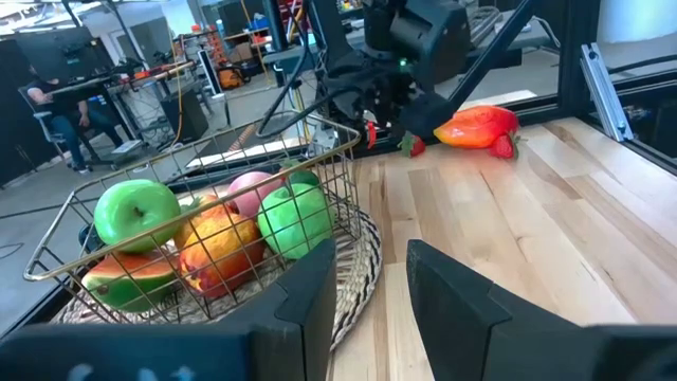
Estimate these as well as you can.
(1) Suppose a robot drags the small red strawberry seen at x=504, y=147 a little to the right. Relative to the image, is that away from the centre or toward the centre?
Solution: Away from the centre.
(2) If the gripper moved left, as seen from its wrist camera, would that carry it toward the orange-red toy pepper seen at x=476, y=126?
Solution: No.
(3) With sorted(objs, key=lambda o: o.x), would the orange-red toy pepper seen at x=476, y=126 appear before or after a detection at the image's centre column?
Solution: After.
